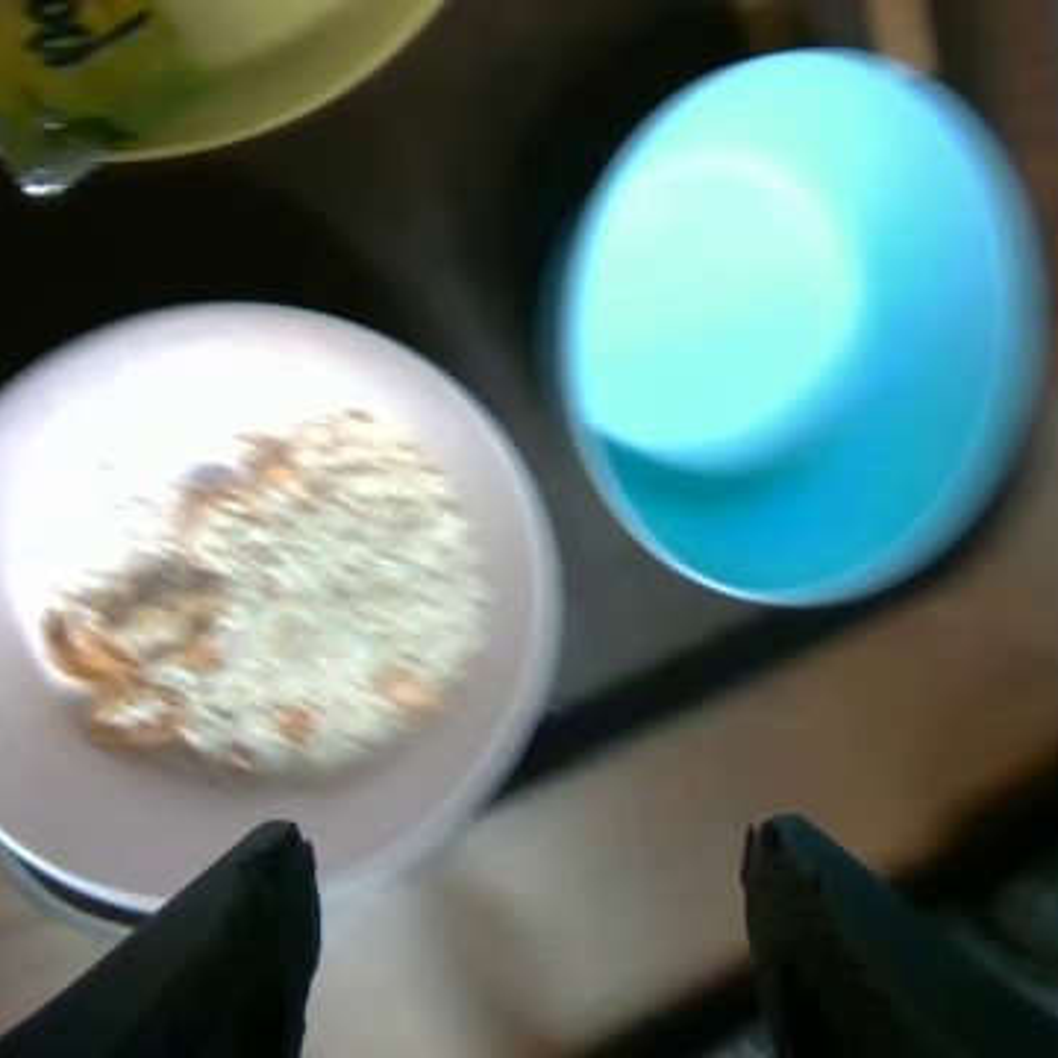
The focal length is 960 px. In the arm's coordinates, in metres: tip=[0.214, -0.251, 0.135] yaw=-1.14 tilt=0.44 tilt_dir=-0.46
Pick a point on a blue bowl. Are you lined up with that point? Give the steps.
Blue bowl: at (797, 304)
Spot straight below the gripper: (318, 576)
Error right in the picture ≈ 0.128 m
Error up in the picture ≈ 0.063 m
Picture right, in the arm's axes = (cos(yaw), sin(yaw)) = (cos(-1.14), sin(-1.14)) = (0.418, -0.909)
Picture up, in the arm's axes = (-sin(yaw), cos(yaw)) = (0.909, 0.418)
Move = error right × picture right + error up × picture up = 0.128 × (0.418, -0.909) + 0.063 × (0.909, 0.418) = (0.111, -0.090) m
New position = tip + move = (0.214, -0.251) + (0.111, -0.090) = (0.325, -0.341) m
Length of the move = √(0.111² + (-0.090)²) = 0.143 m
Lined up (within 0.02 m)? 0.143 ≥ 0.02, so no
